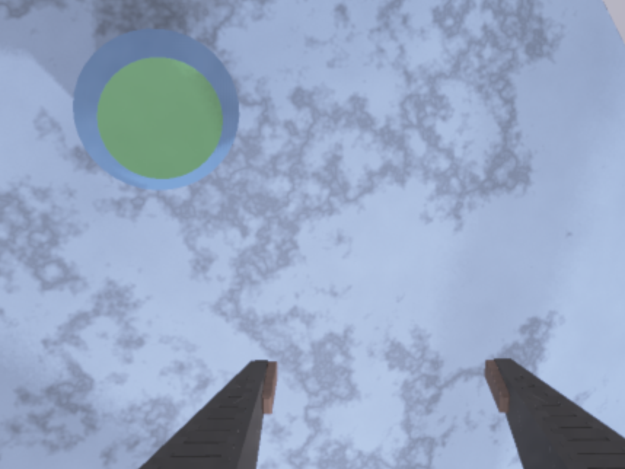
Would moving the gripper 6 cm in its pointing direction leave it still before the point at <289, 229>?
Yep
Quick check: fingertips to the point at <427, 201>, along the approach axis, how far? Answer in centimetres. Roughly is fine.
18
What's the left-right separation from the fingertips to the bottle? Answer in centimetres. Roughly is fine.
5 left
Does the end effector need a leftward or rightward shift to align with the point at <289, 229>?
left
Exercise: find the lateral displacement from the fingertips to the point at <427, 201>. Answer in centimetres. Roughly is fine.
4 right
